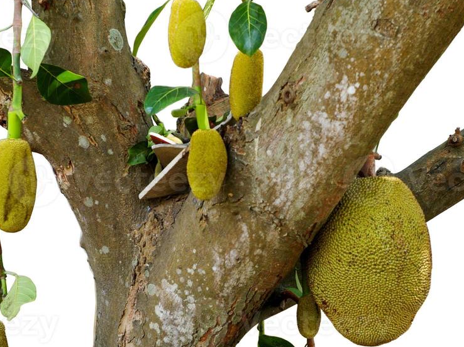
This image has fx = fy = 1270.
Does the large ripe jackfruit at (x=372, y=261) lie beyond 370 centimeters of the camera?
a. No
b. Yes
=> a.
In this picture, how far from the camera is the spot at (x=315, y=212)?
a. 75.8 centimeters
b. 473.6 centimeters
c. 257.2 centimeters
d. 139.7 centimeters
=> c.
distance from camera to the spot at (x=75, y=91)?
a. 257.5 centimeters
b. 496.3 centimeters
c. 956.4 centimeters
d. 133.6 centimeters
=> a.
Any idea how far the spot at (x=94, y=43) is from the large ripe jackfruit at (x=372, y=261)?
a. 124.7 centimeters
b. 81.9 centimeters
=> b.
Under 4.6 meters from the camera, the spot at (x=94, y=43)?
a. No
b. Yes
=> b.
